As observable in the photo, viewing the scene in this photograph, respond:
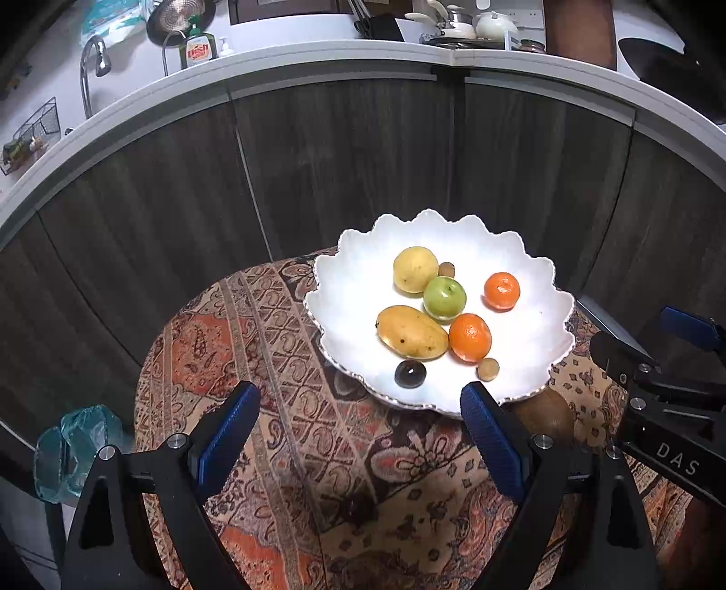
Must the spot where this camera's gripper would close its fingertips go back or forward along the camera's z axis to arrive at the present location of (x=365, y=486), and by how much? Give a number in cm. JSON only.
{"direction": "forward", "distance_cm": 6.6}

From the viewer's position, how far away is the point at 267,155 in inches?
15.44

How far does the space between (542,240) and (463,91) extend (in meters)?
0.343

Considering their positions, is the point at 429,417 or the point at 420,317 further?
the point at 420,317

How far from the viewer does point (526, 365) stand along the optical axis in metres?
0.238

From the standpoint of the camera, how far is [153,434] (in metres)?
0.222

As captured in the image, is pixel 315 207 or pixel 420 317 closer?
pixel 420 317

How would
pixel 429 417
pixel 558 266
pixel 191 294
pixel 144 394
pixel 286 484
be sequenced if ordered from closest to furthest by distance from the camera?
pixel 286 484 → pixel 429 417 → pixel 144 394 → pixel 558 266 → pixel 191 294

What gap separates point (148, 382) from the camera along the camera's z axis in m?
0.271

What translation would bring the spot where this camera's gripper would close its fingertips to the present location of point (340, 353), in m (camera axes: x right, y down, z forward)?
(-0.016, 0.004, 0.106)

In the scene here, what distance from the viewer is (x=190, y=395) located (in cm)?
26.1

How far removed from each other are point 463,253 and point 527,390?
0.223m

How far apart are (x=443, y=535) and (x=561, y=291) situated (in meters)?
0.271

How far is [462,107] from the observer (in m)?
0.444

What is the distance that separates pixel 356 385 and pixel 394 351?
0.052 meters

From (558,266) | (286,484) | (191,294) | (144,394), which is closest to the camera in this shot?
(286,484)

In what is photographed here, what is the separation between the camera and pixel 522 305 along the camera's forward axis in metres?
0.298

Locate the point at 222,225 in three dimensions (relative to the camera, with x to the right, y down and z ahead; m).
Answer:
(-0.241, -0.144, 0.431)

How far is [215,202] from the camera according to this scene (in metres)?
0.399

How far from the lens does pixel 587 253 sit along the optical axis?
348 mm

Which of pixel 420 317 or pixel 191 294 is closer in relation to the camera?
pixel 420 317

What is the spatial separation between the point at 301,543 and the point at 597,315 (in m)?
0.550

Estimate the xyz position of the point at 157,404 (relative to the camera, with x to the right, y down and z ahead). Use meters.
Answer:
(-0.237, 0.112, 0.249)

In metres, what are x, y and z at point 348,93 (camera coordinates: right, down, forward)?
(-0.020, -0.369, 0.375)

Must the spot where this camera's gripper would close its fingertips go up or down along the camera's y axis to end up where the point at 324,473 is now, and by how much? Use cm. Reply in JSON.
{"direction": "down", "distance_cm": 10.6}

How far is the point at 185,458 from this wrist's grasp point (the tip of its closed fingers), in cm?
8.6

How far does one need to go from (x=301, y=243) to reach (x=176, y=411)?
38.7 cm
